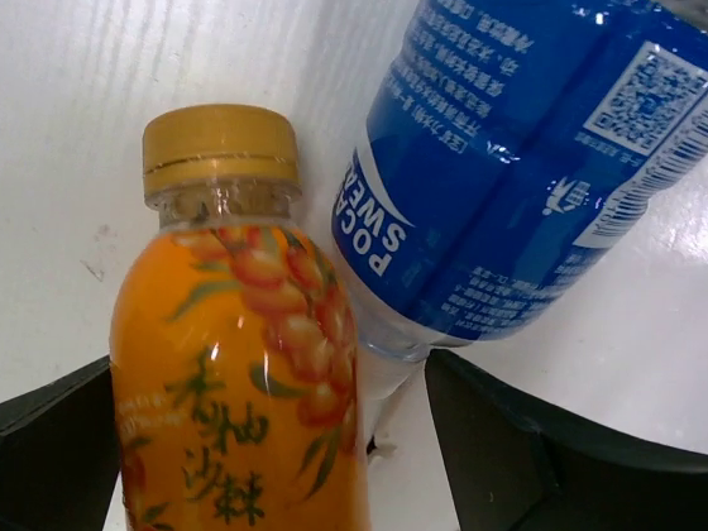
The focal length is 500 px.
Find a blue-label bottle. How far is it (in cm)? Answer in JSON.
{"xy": [510, 162], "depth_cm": 9.2}
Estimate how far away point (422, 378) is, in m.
0.18
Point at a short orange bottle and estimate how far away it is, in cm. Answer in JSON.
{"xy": [238, 415], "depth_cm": 9.9}
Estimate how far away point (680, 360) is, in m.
0.18
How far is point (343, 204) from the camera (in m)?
0.12
